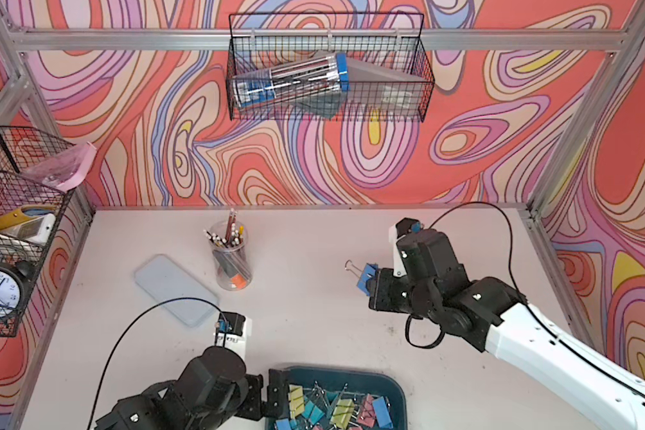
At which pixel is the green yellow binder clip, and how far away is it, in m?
(343, 410), 0.872 m
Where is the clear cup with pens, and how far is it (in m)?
(227, 242), 0.945 m
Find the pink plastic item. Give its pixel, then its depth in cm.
(65, 170), 78.6 cm
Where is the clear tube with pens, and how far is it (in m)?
(320, 77), 0.797 m
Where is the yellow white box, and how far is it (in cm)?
(36, 223), 75.4 cm
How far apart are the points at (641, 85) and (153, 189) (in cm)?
109.4
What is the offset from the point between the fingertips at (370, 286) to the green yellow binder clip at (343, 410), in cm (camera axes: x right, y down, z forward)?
-4.2, 23.3, 4.9
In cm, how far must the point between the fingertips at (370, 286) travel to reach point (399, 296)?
13.1
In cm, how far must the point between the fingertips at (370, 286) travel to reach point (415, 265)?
20.7
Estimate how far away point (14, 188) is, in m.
0.780
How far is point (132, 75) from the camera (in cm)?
98.6
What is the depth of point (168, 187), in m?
1.209
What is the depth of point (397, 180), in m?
1.210
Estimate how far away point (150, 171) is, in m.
1.182
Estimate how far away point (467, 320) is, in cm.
56.1
